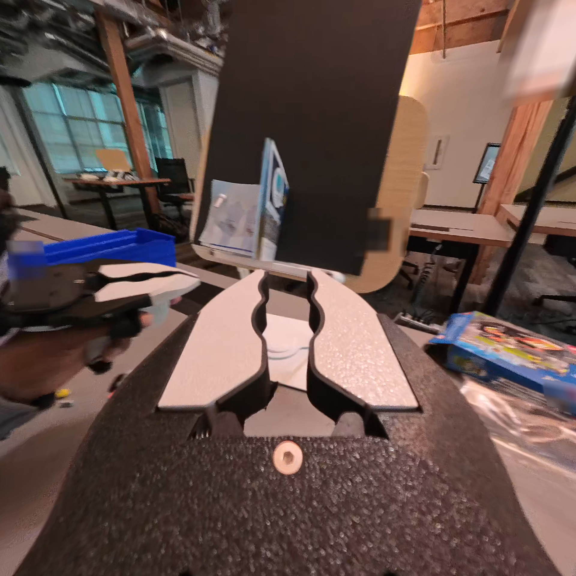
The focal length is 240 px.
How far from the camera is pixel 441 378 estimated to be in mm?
70

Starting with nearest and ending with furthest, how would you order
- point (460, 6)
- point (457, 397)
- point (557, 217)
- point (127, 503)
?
point (127, 503) → point (457, 397) → point (557, 217) → point (460, 6)

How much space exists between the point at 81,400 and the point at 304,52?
0.576m

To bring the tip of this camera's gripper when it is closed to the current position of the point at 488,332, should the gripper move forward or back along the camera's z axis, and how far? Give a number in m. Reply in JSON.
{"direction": "forward", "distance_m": 0.255}

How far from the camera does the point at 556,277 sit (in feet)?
7.944

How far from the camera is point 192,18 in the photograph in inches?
139.27

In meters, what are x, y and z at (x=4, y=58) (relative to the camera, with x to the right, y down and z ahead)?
(-5.430, -4.390, 4.626)

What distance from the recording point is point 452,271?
2489mm

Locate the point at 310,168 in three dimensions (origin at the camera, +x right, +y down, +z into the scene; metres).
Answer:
(0.031, -0.160, 0.325)

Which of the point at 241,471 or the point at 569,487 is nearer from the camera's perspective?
the point at 241,471

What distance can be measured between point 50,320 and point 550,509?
48.0cm

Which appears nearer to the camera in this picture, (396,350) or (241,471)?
(241,471)

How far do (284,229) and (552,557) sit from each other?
0.408 m

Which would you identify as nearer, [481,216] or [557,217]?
[557,217]

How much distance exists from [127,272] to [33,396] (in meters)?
0.133

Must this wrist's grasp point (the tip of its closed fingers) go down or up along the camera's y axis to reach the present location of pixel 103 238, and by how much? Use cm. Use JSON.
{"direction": "up", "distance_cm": 14.6}

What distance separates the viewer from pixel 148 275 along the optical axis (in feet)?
0.834

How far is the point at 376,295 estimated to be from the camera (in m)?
2.073

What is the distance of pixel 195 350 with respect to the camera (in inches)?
3.08

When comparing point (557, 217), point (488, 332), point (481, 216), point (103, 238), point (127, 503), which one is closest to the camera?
point (127, 503)

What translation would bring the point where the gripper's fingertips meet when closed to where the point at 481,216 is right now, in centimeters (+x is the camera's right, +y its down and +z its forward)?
(137.0, -50.0, 156.6)

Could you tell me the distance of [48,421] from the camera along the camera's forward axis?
0.311 meters

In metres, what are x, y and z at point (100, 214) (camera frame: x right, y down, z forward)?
(-3.710, -1.455, 4.794)

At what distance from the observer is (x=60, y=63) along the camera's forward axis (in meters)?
3.991

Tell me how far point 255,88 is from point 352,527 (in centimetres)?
47.5

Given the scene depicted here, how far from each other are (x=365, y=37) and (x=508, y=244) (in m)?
1.328

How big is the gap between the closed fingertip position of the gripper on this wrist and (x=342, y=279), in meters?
0.175
